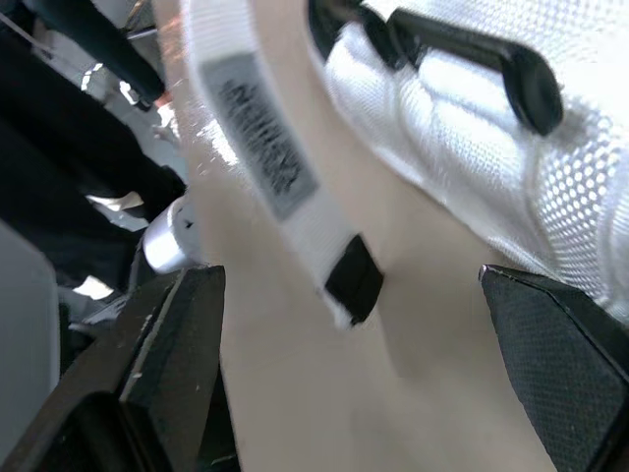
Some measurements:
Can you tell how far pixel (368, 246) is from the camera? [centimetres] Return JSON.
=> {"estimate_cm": 12.9}
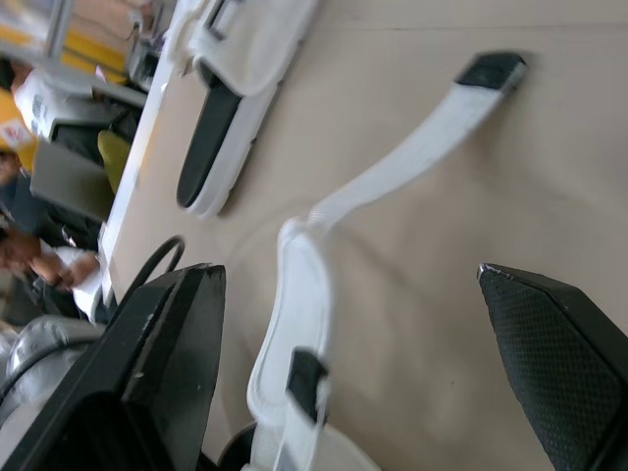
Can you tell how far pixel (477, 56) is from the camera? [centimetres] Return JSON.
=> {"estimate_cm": 16.8}
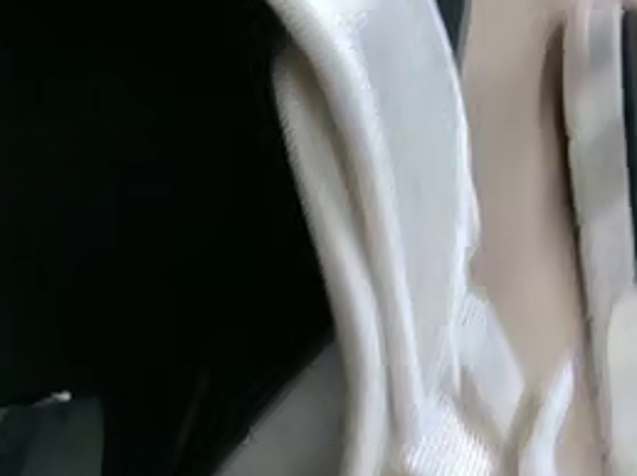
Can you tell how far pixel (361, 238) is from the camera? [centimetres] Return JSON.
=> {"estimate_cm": 10.8}
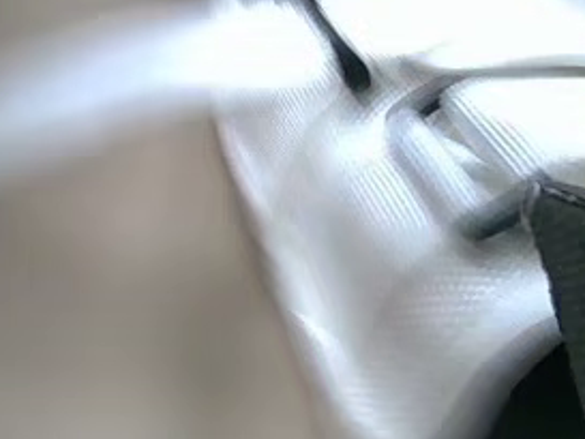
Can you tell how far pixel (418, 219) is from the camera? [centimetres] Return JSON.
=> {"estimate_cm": 13.7}
